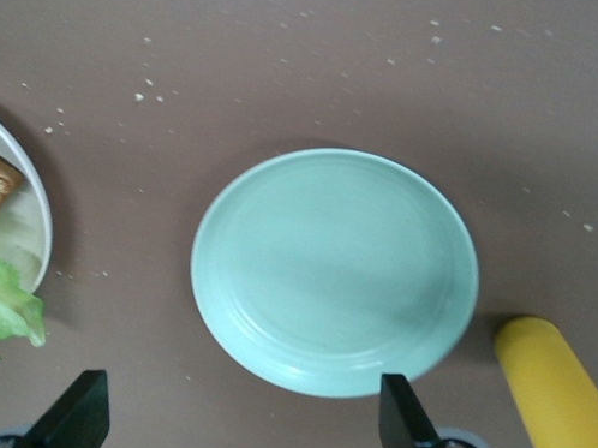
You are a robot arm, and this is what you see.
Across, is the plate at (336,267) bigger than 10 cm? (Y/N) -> Y
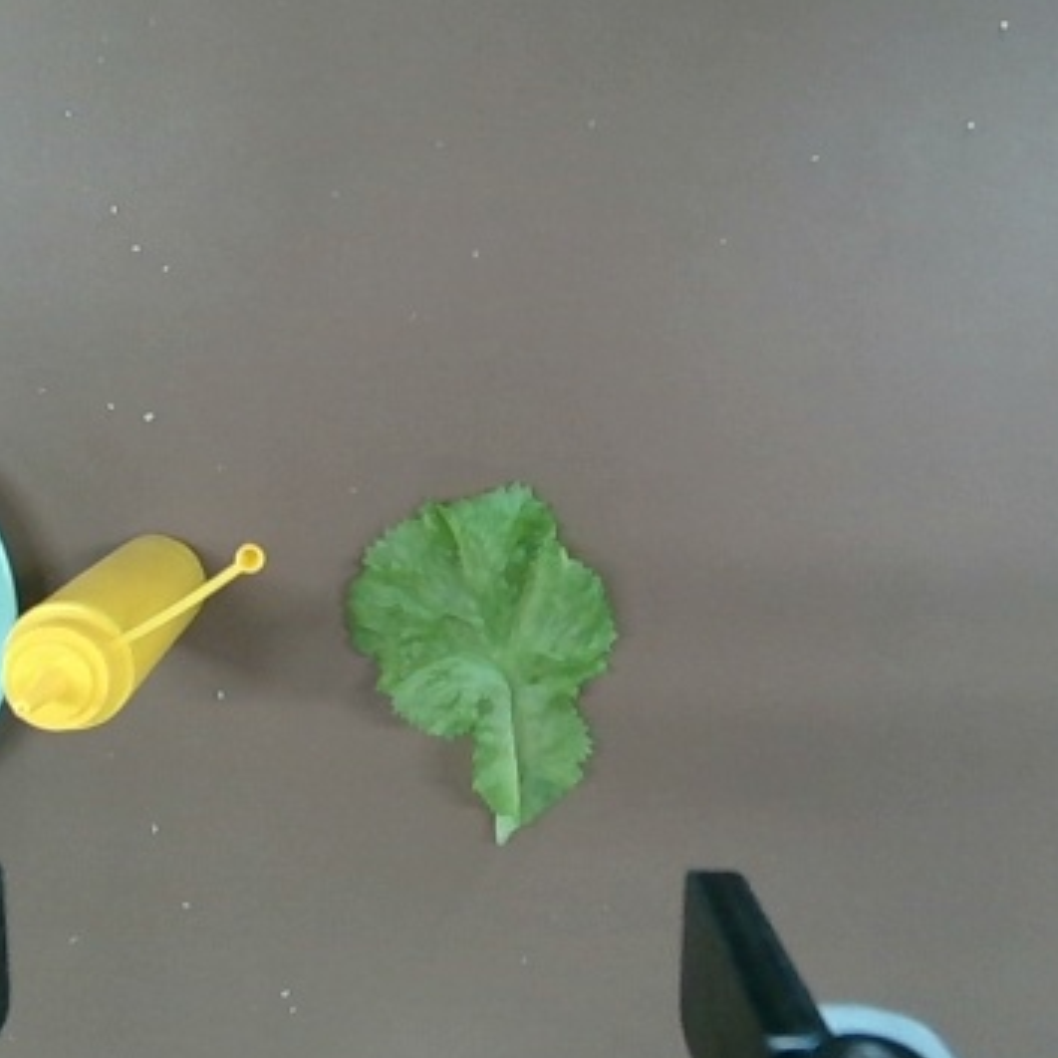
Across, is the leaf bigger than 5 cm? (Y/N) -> Y
